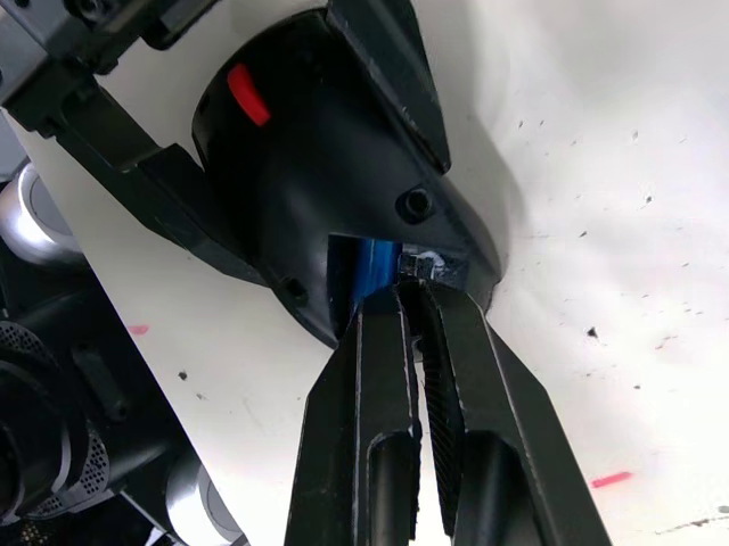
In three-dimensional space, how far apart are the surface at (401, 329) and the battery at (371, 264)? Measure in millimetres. about 37 mm
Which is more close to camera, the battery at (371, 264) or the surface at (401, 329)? the surface at (401, 329)
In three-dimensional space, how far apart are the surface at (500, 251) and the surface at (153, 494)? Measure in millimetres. about 296 mm
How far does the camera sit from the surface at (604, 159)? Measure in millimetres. about 116 mm
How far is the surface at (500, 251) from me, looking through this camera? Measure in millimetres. about 127 mm
